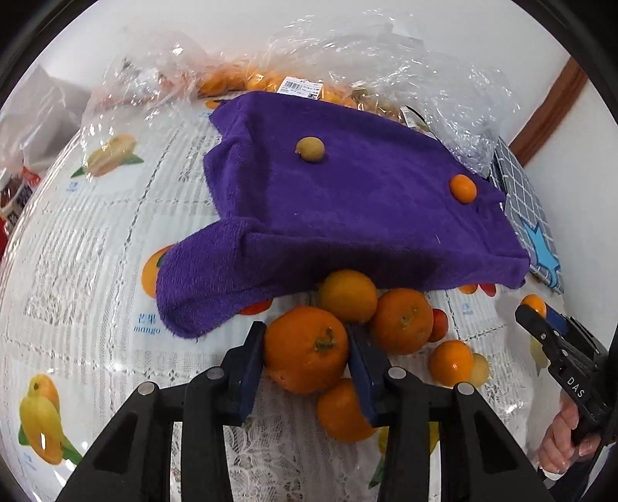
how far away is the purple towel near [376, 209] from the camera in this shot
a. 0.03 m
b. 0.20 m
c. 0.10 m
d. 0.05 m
b
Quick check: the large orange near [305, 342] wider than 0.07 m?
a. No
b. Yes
a
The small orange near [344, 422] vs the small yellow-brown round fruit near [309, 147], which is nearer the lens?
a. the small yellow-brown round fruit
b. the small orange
b
